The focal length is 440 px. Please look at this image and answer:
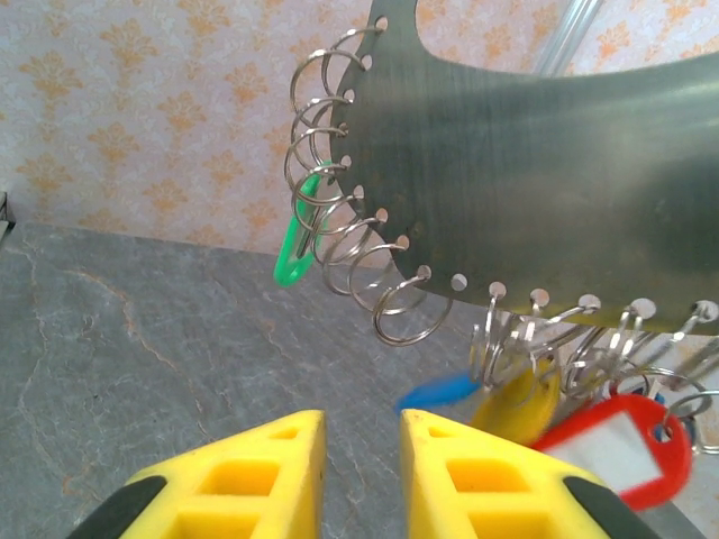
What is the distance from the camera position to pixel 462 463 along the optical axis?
0.071m

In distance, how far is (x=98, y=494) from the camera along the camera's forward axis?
0.970ft

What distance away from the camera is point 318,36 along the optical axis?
0.596 metres

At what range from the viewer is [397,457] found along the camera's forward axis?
42.3 cm

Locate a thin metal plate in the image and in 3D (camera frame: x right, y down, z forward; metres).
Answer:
(539, 168), at (0.037, -0.020, 0.092)

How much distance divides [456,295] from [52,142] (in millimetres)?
619

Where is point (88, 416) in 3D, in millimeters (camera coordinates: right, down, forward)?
(-216, 118, 341)

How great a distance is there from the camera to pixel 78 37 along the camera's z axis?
1.629 ft

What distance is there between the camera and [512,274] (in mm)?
99

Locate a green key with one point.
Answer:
(294, 249)

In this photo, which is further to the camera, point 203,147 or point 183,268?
point 203,147

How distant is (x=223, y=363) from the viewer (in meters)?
0.443

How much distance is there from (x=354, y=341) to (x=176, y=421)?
0.803ft

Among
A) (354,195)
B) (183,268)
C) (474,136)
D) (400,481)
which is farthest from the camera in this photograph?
(183,268)

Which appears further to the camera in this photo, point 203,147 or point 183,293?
point 203,147

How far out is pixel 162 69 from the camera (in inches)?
21.47

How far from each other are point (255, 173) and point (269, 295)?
205mm

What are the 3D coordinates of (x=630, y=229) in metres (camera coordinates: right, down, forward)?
(0.051, -0.007, 0.084)

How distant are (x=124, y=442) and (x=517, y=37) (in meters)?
0.770
